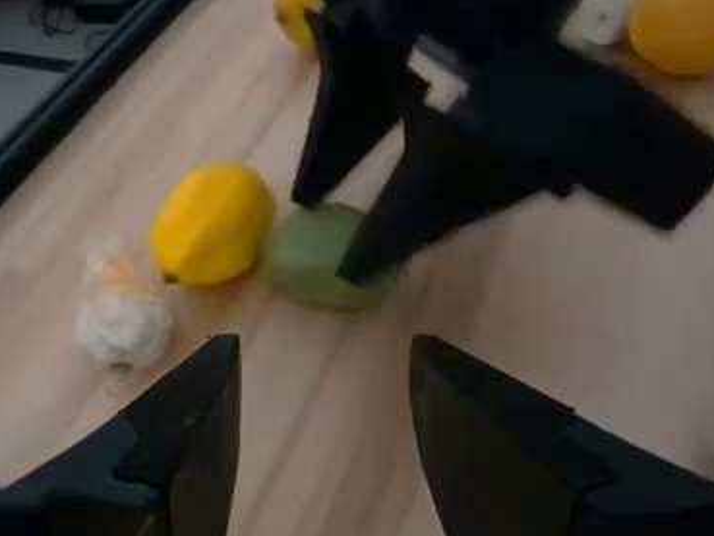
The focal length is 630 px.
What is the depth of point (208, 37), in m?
0.45
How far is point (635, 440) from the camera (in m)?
0.22
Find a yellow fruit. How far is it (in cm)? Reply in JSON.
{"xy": [695, 14], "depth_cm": 29.9}
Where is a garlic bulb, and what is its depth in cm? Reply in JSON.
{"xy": [124, 327], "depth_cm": 25.4}
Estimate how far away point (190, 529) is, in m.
0.07
